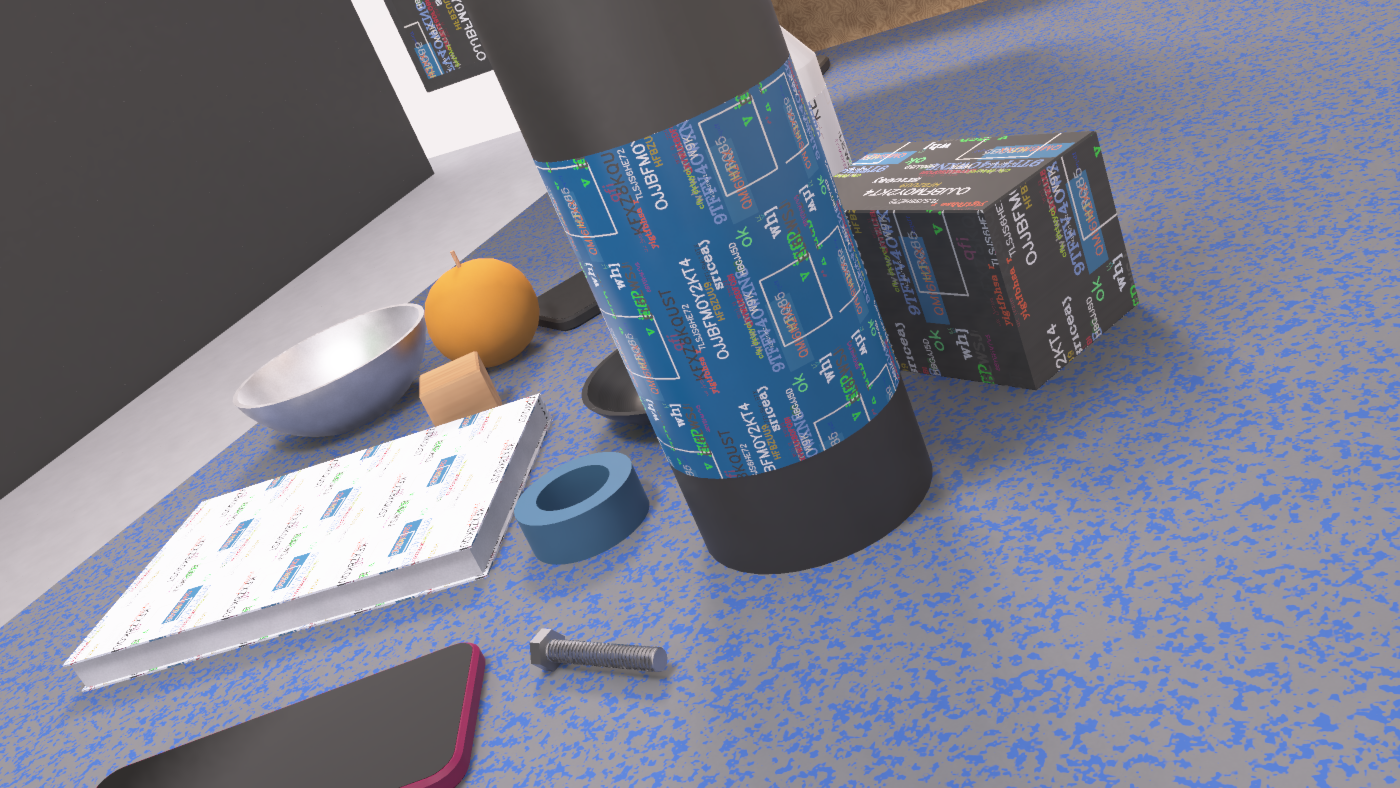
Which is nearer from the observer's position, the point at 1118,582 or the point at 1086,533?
the point at 1118,582

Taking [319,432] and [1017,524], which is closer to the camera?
[1017,524]

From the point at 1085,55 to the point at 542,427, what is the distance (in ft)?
1.574

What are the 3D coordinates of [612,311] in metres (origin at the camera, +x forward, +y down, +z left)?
(0.394, -0.026, 0.028)

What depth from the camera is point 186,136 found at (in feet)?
14.782

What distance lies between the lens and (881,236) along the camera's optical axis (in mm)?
481

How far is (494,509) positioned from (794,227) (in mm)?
215

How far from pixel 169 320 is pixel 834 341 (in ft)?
14.226

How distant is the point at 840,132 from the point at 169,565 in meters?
0.390

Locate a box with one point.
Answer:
[990, 252]

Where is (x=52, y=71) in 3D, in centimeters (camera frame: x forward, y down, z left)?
(404.1, -106.1, 213.1)

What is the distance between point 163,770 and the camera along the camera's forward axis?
439 millimetres

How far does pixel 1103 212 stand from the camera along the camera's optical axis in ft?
1.546

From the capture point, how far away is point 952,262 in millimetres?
458

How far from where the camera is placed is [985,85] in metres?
0.864

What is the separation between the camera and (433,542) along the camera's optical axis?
1.653 feet

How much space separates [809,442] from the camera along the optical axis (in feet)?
1.292
